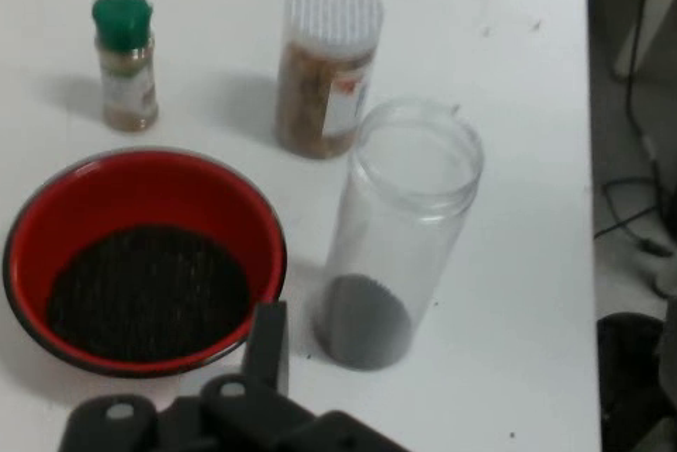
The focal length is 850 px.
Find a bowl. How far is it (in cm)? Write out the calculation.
Position in the image: (144, 261)
Edge pixels: (3, 263), (286, 263)
Apparent size = 286 - 3 = 283 px
True size ≈ 15.5 cm
Distance from the camera = focal length · true size / apparent size = 850 · 15.5 / 283 = 46.6 cm
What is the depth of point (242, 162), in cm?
60.8
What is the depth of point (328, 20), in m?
0.532
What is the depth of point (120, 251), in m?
0.521
